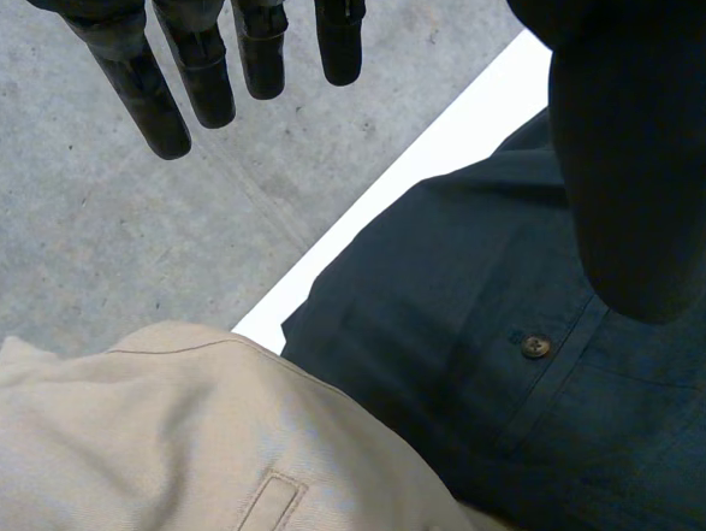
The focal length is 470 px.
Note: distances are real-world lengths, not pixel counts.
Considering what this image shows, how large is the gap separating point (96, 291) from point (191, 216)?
157mm

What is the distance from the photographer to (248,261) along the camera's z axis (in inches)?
27.51

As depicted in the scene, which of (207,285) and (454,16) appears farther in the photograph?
(454,16)

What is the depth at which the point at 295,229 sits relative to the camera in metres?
0.73

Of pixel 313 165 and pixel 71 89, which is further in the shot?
pixel 313 165

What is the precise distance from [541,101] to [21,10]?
626 millimetres

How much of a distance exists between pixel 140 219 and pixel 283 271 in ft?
0.70

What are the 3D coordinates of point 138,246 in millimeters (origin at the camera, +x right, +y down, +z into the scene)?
(-287, -26, 631)

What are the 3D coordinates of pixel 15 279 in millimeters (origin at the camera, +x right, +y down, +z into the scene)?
(-412, 18, 572)

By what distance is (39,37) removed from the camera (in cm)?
56.2

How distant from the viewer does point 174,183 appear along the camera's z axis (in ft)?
2.12

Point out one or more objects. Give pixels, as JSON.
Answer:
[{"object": "navy shorts", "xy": [534, 402]}, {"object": "beige garment", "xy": [149, 450]}]

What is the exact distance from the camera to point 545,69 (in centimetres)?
63.6

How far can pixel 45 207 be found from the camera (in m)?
0.58

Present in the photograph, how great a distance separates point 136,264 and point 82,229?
0.08m

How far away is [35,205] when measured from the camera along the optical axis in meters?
0.57

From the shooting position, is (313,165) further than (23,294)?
Yes

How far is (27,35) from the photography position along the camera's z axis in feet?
1.82
